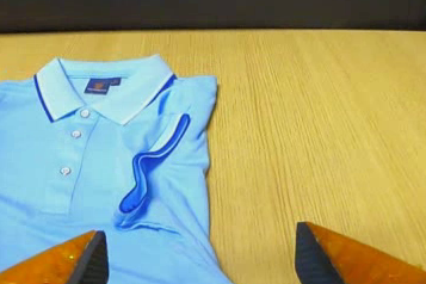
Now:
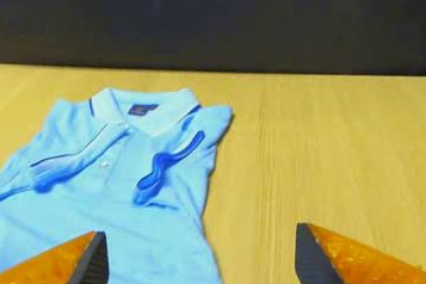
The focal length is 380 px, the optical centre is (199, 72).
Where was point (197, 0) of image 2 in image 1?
out of view
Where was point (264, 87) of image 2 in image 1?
[246, 49]
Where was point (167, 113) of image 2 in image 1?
[136, 90]
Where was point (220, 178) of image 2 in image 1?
[215, 174]
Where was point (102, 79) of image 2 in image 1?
[47, 47]
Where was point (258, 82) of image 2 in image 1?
[238, 43]
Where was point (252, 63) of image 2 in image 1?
[228, 20]
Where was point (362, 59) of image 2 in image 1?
[353, 13]
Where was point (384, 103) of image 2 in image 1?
[386, 65]
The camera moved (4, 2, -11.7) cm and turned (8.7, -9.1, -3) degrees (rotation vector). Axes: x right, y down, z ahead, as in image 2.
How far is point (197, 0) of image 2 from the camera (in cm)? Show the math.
In image 1: out of view, so can't triangulate
Estimated depth ~ 62.5 cm
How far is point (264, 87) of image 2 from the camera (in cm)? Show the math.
In image 1: (246, 49)
Lens distortion: small
Corrected for the turn = (246, 49) rotated by (-8.7, 9.1, 3) degrees = (309, 111)
Parallax in x = 309 - 264 = 45 px
Pixels from centre = 309 - 199 = 110 px
Depth = (focal length * move right - pixels from centre * move ahead) / parallax = (380 * 4 - 110 * (-11.7)) / 45 = (1520 - (-1287)) / 45 = 2807 / 45 = 62.4 cm
